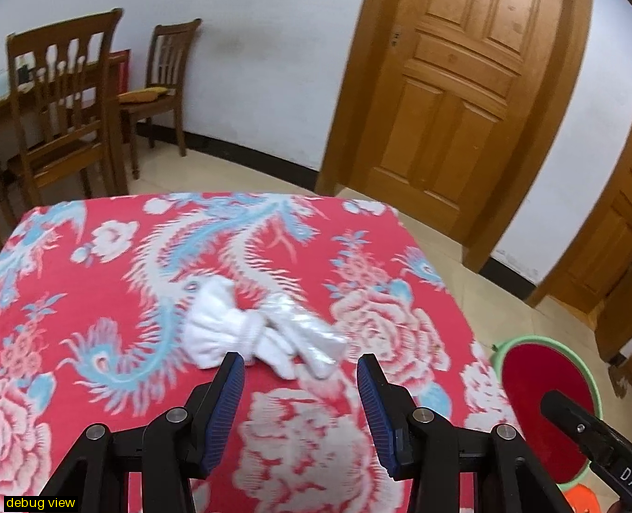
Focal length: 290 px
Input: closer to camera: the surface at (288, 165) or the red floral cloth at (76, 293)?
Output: The red floral cloth at (76, 293)
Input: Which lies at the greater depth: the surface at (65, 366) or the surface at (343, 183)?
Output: The surface at (343, 183)
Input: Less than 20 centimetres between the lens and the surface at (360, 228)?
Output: No
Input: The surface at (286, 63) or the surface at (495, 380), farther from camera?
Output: The surface at (286, 63)
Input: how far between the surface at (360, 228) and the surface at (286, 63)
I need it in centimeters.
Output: ~128.5 centimetres
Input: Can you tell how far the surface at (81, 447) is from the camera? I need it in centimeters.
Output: ~4.5 centimetres
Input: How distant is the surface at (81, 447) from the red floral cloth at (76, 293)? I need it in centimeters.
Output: ~22.7 centimetres
